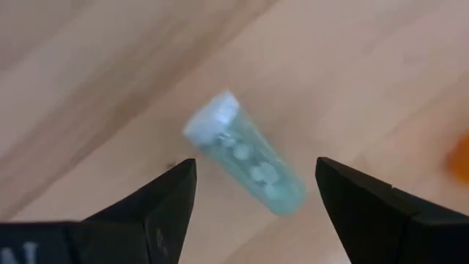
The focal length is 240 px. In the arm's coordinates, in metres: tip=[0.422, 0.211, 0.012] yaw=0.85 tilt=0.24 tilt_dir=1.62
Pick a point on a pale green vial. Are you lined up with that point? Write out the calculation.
Pale green vial: pixel (245, 165)
Spot straight below the gripper: (250, 163)
Error right in the image ~ -0.002 m
Error up in the image ~ -0.001 m
Image right, in the arm's axes = (cos(yaw), sin(yaw)) = (cos(0.85), sin(0.85)) = (0.660, 0.751)
Image up, in the arm's axes = (-sin(yaw), cos(yaw)) = (-0.751, 0.660)
Move = error right * image right + error up * image up = -0.002 * (0.660, 0.751) + (-0.001) * (-0.751, 0.660) = (-0.001, -0.002) m
Target = tip + move = (0.422, 0.211) + (-0.001, -0.002) = (0.421, 0.209) m
Length of the move = sqrt((-0.001)**2 + (-0.002)**2) = 0.002 m
Lined up (within 0.02 m)? 0.002 < 0.02, so yes
